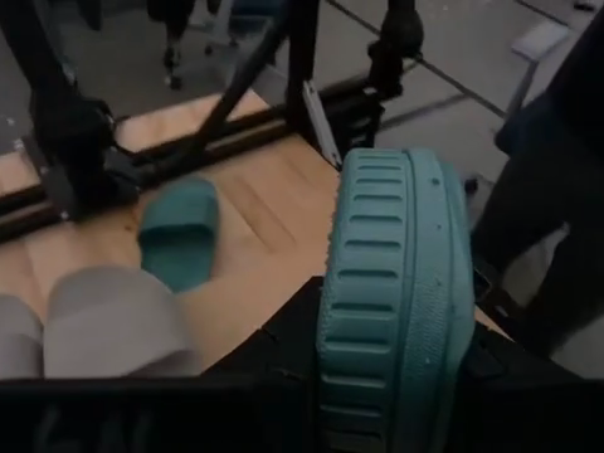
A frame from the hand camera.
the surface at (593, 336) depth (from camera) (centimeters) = 144.1
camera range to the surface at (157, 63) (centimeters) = 239.3
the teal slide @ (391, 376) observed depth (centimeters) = 6.7
